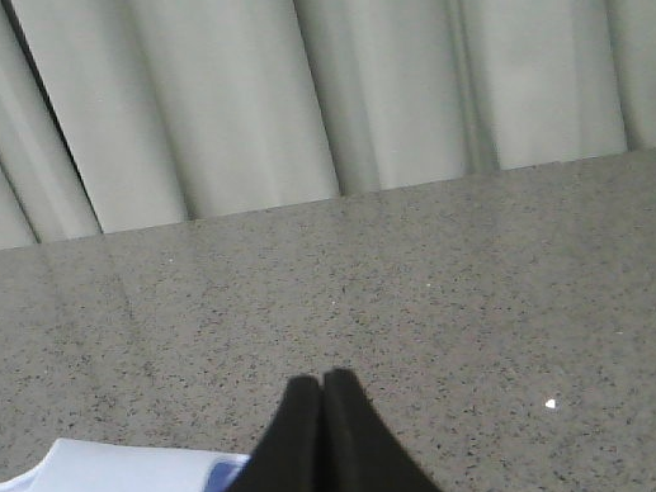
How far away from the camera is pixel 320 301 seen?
1.562ft

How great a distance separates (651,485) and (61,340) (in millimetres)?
415

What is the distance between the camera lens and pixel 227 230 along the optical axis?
0.62 m

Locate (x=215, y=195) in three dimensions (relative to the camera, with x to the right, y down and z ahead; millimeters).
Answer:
(-122, -54, 672)

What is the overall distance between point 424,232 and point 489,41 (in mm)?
196

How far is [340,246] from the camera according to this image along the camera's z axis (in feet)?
1.80

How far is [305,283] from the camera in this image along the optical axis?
50.4 centimetres

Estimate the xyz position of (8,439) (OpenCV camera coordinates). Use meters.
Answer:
(-0.204, 0.124, 0.398)

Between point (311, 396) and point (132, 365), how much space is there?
37.3 cm

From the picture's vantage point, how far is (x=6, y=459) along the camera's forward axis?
38.1 centimetres

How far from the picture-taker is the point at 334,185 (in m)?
0.65

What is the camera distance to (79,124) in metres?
0.61

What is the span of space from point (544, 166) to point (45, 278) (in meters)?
0.50

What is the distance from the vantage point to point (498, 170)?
65.1 cm

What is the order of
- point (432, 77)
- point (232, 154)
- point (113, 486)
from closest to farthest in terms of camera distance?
point (113, 486)
point (432, 77)
point (232, 154)

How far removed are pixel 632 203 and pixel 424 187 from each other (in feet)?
0.62

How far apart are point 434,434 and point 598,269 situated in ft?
0.64

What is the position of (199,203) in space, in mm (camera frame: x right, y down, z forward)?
(-140, -46, 677)

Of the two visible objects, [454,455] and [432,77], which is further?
[432,77]

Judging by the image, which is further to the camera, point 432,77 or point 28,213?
point 28,213

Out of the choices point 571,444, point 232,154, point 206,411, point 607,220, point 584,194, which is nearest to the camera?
point 571,444

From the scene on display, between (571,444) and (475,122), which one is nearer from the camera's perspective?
(571,444)

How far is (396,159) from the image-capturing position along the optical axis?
631mm
